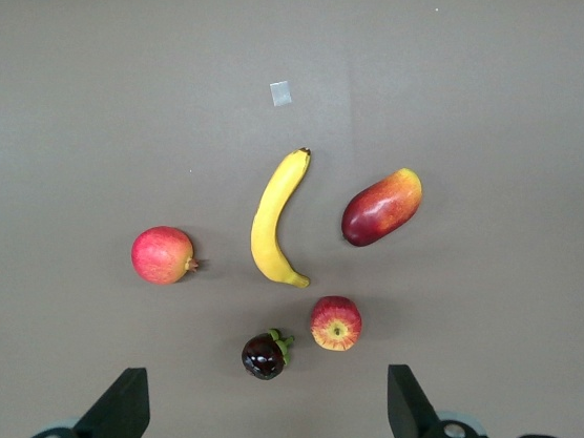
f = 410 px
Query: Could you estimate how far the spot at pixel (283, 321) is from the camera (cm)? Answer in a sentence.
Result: The spot at pixel (283, 321) appears at a camera distance of 58.6 centimeters.
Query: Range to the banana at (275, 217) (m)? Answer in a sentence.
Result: The banana at (275, 217) lies at roughly 0.543 meters from the camera.
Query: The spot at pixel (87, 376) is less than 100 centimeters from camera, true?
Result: yes
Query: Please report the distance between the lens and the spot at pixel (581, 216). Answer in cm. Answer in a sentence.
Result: From where the picture was taken, the spot at pixel (581, 216) is about 54.2 centimeters away.
